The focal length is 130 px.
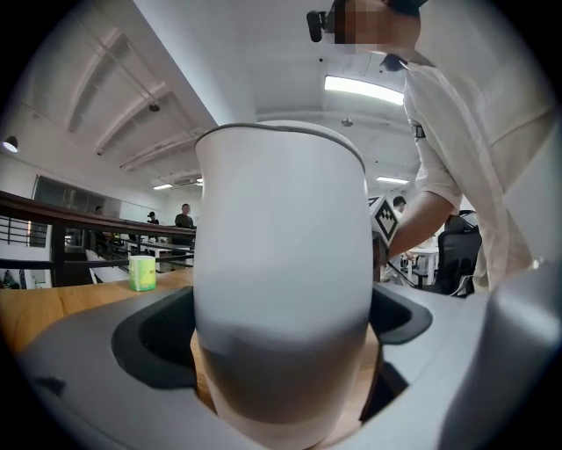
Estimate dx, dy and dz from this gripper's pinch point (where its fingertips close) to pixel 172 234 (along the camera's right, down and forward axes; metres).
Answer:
(-0.823, 0.023, 0.713)

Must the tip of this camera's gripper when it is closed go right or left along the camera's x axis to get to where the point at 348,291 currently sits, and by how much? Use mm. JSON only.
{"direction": "right", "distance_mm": 24}

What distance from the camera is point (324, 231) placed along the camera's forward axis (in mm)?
56

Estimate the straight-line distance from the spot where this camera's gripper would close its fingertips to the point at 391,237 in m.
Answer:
0.188

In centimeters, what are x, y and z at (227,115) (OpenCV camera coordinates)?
(-70.4, -141.3, 137.2)

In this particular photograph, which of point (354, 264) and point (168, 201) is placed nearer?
point (354, 264)

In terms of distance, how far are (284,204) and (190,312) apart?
8.7 centimetres

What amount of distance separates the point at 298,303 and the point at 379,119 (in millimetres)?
3693

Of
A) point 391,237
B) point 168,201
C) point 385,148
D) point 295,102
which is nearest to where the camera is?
point 391,237

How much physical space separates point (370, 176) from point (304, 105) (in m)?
3.633

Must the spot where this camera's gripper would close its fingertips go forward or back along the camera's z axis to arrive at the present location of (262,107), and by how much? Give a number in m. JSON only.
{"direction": "forward", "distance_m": 2.068}

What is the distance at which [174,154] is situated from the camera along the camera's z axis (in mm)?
3102

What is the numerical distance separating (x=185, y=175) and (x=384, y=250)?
5.983m

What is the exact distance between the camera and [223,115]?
1.274m

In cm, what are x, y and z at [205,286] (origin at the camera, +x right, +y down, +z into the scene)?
(-4.0, 3.3, 6.0)

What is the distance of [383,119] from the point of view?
2013 millimetres

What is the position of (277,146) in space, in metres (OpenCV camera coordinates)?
(-0.002, -0.037, 0.058)

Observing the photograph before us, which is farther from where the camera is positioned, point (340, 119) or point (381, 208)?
point (340, 119)

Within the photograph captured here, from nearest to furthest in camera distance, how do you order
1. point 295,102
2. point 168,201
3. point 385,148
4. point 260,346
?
point 260,346
point 295,102
point 385,148
point 168,201

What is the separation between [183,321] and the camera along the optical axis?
56mm

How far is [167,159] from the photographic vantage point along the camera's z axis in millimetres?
3249

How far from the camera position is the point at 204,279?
0.061 meters

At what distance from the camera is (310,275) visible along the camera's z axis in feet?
0.172

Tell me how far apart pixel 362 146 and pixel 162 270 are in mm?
5528

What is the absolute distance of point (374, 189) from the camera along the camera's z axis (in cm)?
496.7

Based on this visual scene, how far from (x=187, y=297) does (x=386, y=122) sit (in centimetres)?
384.3

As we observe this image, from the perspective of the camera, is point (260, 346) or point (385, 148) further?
point (385, 148)
